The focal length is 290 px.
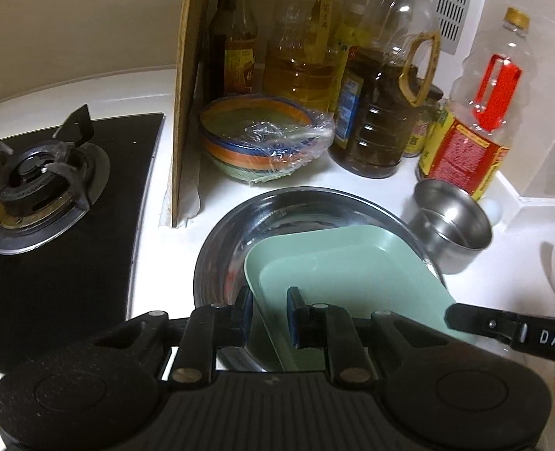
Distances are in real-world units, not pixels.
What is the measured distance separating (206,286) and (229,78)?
11.46 inches

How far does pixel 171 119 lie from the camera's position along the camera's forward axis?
41.9cm

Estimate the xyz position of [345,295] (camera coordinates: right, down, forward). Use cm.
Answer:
(4.5, 4.7, 18.4)

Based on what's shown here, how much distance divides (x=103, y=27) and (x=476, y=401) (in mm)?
626

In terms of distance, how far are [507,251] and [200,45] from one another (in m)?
0.500

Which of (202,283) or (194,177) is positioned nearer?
(202,283)

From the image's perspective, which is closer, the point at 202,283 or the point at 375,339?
the point at 375,339

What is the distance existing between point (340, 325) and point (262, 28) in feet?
1.368

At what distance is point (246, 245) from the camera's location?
251 mm

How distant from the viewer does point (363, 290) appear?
0.187 m

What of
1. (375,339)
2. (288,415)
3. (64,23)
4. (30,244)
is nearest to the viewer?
(288,415)

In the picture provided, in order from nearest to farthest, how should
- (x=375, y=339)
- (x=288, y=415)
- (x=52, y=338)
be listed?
(x=288, y=415), (x=375, y=339), (x=52, y=338)

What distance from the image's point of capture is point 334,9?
11.65 inches

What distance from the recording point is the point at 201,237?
277 mm

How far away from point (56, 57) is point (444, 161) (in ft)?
2.321

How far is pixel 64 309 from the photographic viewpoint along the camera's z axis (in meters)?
0.195

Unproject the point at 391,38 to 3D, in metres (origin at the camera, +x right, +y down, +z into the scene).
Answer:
(0.131, -0.210, 0.256)

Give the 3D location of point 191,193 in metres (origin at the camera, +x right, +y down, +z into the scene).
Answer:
(-0.089, -0.033, 0.288)

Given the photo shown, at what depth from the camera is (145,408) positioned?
0.045 m

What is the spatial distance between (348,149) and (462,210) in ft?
0.571

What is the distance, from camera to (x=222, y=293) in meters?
0.207

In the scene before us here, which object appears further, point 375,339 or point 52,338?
point 52,338

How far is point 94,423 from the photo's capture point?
37 millimetres
